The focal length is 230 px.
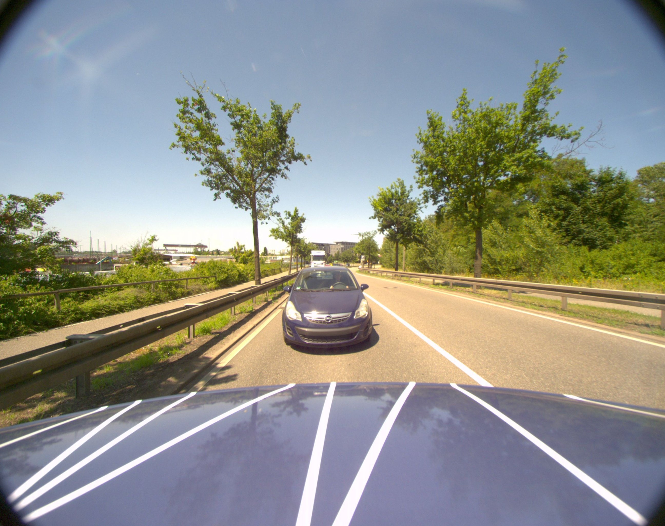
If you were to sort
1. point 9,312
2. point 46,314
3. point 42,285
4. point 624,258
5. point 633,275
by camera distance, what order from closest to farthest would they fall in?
point 9,312 < point 46,314 < point 42,285 < point 633,275 < point 624,258

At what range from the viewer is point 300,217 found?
22811 millimetres

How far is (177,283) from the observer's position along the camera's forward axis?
32.1 ft

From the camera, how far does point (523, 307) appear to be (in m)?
7.72

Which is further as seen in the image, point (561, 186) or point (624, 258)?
point (561, 186)

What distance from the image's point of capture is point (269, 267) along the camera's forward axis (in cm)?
3111

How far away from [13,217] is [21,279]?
1871 millimetres

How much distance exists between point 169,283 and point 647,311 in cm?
1361

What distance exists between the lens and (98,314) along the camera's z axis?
6.39 m

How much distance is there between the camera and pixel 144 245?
1630cm

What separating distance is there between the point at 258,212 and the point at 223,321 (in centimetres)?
651

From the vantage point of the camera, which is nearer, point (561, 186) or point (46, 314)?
point (46, 314)

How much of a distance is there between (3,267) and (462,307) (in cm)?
1350

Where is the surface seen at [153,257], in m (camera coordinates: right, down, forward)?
(-12.63, -0.57, 16.38)

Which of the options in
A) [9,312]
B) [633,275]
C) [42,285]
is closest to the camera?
[9,312]

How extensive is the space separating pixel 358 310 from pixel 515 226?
27.7m

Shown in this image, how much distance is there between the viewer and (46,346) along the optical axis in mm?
4637

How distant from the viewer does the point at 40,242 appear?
22.2 ft

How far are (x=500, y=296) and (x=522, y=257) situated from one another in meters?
8.61

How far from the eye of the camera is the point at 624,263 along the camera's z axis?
1373 cm

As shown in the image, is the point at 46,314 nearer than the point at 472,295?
Yes

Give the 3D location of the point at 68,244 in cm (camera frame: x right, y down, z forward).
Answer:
(-868, -69, 764)

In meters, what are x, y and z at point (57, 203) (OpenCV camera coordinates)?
(-8.41, -1.89, 7.12)
